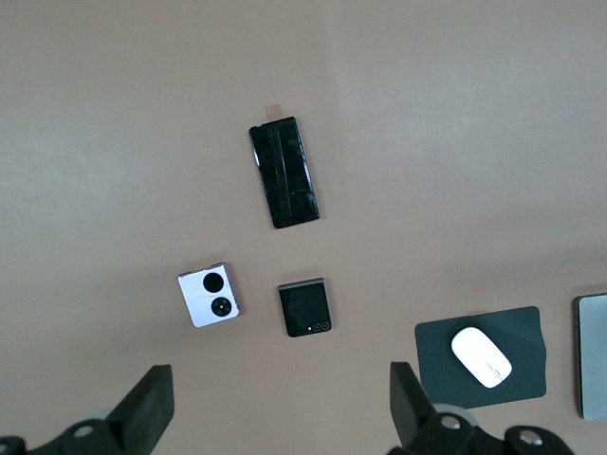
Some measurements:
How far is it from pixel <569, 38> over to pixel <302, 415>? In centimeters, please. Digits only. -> 71.1
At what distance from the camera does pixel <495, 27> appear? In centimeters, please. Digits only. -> 53.2
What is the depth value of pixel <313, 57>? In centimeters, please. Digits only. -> 53.4
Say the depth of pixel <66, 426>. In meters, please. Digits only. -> 0.598
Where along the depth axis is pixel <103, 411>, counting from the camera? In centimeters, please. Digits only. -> 59.1
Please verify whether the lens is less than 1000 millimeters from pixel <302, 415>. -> yes
